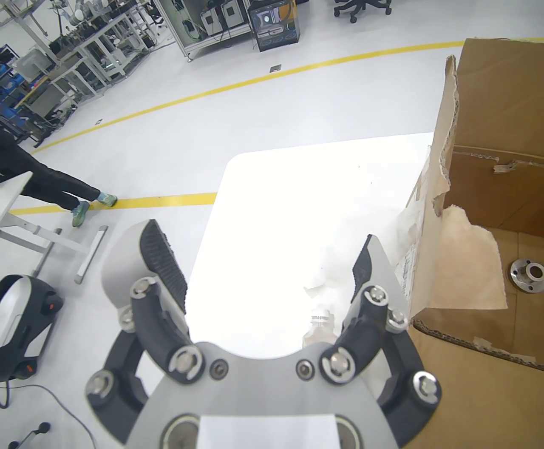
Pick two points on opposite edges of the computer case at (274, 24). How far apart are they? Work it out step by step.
Physical size ≈ 50.0 cm
Endpoints: (252, 30), (297, 18)
Apparent size = sqrt((297 - 252)^2 + (30 - 18)^2) = 47 px
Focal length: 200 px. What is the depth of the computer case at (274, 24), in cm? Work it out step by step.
Depth = focal length * physical size / apparent size = 200 * 50.0 / 47 = 212.8 cm
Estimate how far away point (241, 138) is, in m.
1.64
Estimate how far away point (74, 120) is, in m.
3.23
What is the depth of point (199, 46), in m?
2.64
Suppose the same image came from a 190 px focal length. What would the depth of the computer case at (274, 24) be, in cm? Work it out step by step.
Depth = focal length * physical size / apparent size = 190 * 50.0 / 47 = 202.1 cm
